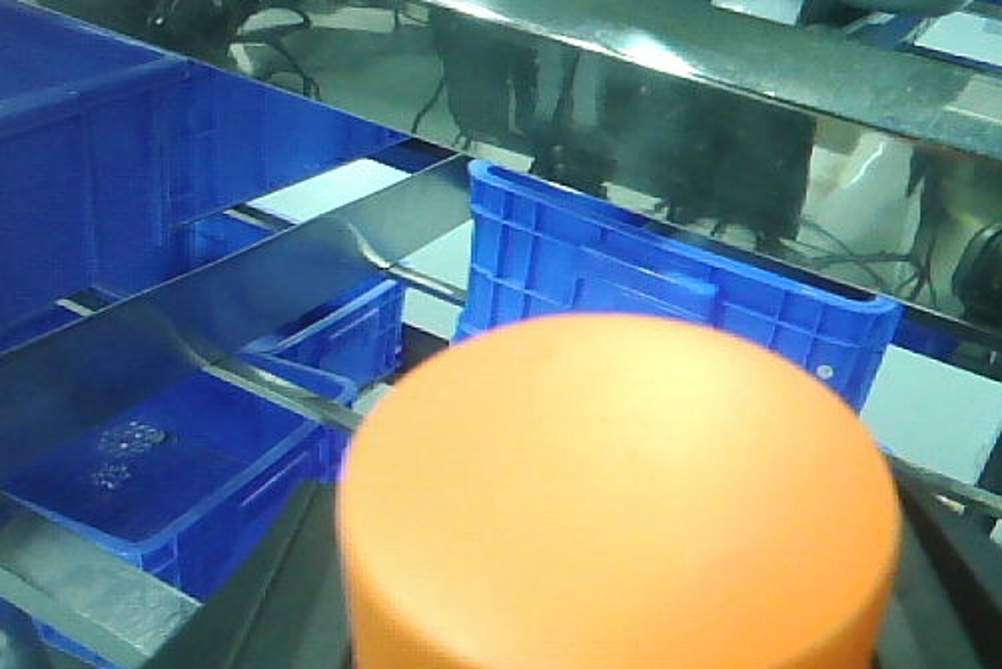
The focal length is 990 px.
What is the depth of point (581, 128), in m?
0.228
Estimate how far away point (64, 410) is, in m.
0.702
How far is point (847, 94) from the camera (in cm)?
20.8
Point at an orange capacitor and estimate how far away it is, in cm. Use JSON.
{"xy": [617, 530], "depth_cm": 7.8}
